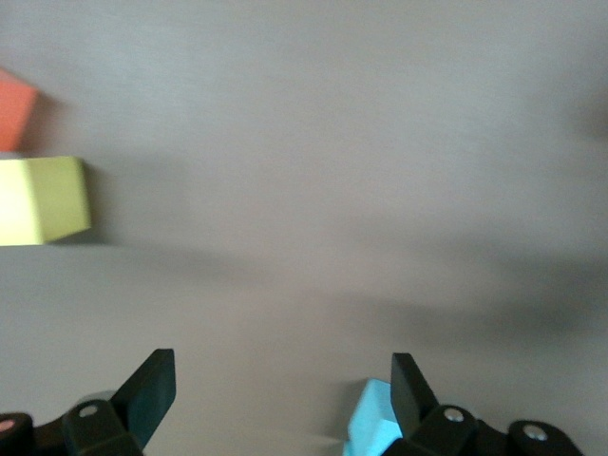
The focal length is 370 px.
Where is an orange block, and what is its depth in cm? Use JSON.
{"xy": [17, 97], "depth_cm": 30.4}
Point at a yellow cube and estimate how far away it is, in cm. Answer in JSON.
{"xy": [43, 190], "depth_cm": 28.7}
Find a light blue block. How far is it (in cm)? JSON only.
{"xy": [374, 429], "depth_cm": 30.3}
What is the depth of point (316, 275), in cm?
33.5
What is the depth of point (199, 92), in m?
0.30
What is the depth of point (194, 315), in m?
0.34
